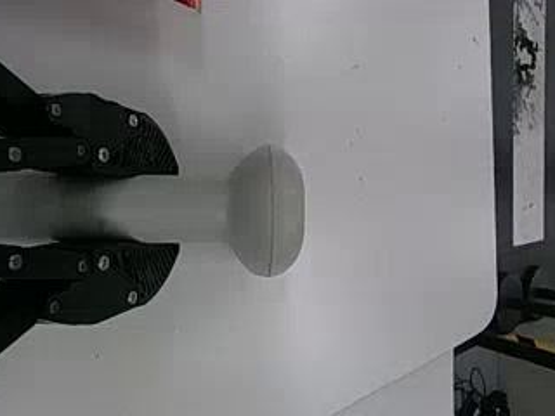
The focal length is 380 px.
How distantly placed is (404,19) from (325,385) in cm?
31.6

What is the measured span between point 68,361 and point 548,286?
110.66 inches

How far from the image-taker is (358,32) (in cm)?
29.6

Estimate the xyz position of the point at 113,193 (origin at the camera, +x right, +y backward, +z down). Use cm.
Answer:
(-8.0, -18.9, -0.7)

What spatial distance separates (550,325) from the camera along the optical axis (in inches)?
75.48

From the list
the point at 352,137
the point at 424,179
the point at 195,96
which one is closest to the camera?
the point at 195,96

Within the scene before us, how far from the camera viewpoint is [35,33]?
7.12 inches

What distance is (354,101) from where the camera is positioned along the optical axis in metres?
0.295

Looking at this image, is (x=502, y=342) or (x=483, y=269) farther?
(x=502, y=342)

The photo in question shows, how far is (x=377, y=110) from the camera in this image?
30.9cm

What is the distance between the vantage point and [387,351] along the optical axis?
1.062 ft

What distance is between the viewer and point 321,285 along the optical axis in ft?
0.922

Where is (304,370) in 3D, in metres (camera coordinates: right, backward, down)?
(0.020, -0.274, 0.119)

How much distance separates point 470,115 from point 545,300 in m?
2.299

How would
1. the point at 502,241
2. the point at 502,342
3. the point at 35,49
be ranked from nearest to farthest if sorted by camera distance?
the point at 35,49 < the point at 502,342 < the point at 502,241

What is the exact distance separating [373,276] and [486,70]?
10.82 inches

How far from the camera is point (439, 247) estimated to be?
0.362m

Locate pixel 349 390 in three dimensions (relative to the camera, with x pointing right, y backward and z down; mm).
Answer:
(58, -301, 148)

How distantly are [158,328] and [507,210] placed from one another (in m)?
2.175

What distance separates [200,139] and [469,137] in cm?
29.7

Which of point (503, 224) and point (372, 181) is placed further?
point (503, 224)

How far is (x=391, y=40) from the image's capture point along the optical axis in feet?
1.042

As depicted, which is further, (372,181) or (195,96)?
(372,181)
